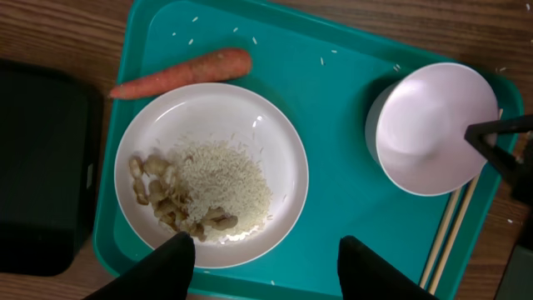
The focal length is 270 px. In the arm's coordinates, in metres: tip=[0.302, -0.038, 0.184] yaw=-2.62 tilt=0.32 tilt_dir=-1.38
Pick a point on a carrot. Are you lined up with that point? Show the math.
Carrot: at (225, 65)
Where the gripper would land: (247, 156)
Offset right in the image ≈ -0.019 m
Offset up in the image ≈ 0.085 m
Image right, in the arm's axes = (cos(yaw), sin(yaw)) = (cos(-2.62), sin(-2.62)) = (-0.867, -0.498)
Image up, in the arm's axes = (-sin(yaw), cos(yaw)) = (0.498, -0.867)
Move = offset right × image right + offset up × image up = -0.019 × (-0.867, -0.498) + 0.085 × (0.498, -0.867) = (0.059, -0.064) m
New position = tip + move = (0.302, -0.038) + (0.059, -0.064) = (0.361, -0.102) m
Distance to move = √(0.059² + (-0.064)²) = 0.087 m
Lined up (within 0.02 m)? 0.087 ≥ 0.02, so no
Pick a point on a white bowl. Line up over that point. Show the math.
White bowl: at (425, 111)
Where the gripper would land: (247, 156)
Offset right in the image ≈ 0.190 m
Offset up in the image ≈ 0.045 m
Image right, in the arm's axes = (cos(yaw), sin(yaw)) = (cos(-2.62), sin(-2.62)) = (-0.867, -0.498)
Image up, in the arm's axes = (-sin(yaw), cos(yaw)) = (0.498, -0.867)
Move = offset right × image right + offset up × image up = 0.190 × (-0.867, -0.498) + 0.045 × (0.498, -0.867) = (-0.142, -0.134) m
New position = tip + move = (0.302, -0.038) + (-0.142, -0.134) = (0.160, -0.172) m
Distance to move = √((-0.142)² + (-0.134)²) = 0.195 m
Lined up before the move (within 0.02 m)? 0.195 ≥ 0.02, so no
